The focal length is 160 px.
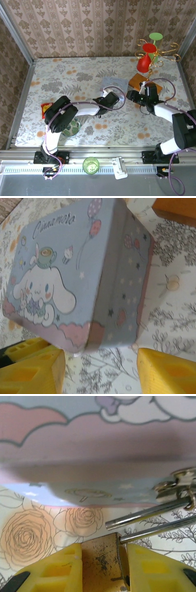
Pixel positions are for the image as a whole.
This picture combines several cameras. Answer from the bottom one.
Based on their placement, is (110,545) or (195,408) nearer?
(195,408)

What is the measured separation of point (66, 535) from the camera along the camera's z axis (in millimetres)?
108

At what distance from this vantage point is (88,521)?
109mm

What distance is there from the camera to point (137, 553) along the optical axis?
80 mm

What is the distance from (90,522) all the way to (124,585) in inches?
1.78

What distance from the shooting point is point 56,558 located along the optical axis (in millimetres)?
75

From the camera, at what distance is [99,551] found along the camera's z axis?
0.085 meters

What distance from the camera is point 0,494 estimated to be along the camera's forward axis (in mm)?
122

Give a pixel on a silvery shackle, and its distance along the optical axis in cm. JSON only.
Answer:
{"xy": [175, 514], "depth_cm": 10.3}

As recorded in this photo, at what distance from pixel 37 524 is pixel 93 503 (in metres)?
0.046

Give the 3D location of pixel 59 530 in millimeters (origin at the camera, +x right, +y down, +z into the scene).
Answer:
(-26, 25, 110)

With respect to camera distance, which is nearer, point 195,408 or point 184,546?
point 195,408

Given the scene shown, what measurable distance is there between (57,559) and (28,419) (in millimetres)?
59

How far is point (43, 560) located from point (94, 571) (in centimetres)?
2.6

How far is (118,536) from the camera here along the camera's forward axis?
0.092 meters

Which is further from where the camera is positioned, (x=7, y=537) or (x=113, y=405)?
(x=7, y=537)

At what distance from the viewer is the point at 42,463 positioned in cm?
4.0

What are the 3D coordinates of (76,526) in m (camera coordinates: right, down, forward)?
(-0.015, 0.022, 0.109)

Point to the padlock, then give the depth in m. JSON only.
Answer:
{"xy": [101, 558], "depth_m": 0.083}

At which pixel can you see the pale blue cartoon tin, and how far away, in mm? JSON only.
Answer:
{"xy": [94, 445], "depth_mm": 38}
